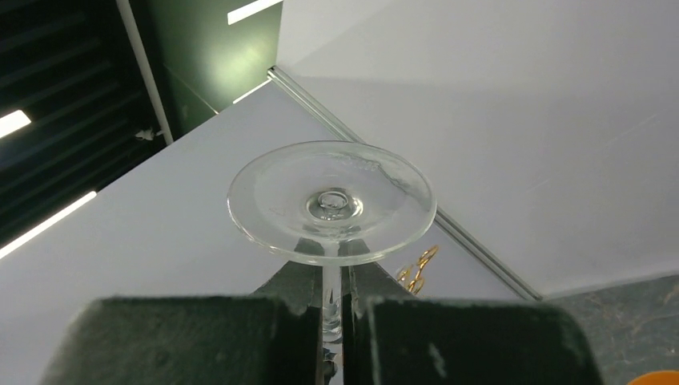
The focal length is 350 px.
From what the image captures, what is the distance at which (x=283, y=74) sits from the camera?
3.303 feet

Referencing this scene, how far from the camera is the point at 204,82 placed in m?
2.020

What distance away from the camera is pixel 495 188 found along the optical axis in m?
0.755

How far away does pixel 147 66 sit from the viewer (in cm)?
201.4

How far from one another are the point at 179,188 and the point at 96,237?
0.194 m

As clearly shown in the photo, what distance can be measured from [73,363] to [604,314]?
81.5 centimetres

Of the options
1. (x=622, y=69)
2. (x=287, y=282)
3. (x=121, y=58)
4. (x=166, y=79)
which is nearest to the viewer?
(x=287, y=282)

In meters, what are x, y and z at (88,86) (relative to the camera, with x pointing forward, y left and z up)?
(2.033, 1.478, 0.636)

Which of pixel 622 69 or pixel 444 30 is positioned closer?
pixel 622 69

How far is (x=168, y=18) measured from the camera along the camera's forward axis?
68.33 inches

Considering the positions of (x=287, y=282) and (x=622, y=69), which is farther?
(x=622, y=69)

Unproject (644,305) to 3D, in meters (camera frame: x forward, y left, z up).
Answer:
(0.575, -0.513, -0.186)

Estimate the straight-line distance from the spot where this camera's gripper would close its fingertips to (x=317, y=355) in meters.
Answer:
0.093

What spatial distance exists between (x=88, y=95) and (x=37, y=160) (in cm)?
51.0

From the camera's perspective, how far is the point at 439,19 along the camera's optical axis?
0.604 meters

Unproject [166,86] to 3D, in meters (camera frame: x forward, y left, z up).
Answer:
(2.199, 1.097, 0.686)

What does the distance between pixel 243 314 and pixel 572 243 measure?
0.839m

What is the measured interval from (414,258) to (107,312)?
873mm

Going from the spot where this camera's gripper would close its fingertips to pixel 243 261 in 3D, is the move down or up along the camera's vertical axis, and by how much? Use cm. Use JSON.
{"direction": "down", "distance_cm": 13.6}

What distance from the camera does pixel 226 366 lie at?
0.031m

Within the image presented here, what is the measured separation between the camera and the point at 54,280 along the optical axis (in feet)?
2.227

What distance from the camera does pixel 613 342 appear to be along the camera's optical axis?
568 millimetres

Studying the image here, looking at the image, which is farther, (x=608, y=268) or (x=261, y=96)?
(x=261, y=96)

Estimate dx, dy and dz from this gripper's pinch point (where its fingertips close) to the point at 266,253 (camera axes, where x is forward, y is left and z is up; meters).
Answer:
(0.645, 0.163, -0.119)

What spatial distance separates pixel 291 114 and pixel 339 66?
0.677ft

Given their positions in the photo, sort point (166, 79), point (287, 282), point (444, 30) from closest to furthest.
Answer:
point (287, 282) → point (444, 30) → point (166, 79)

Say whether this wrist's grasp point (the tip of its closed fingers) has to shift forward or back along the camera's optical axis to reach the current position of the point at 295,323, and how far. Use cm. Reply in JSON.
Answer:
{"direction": "back", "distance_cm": 10.7}
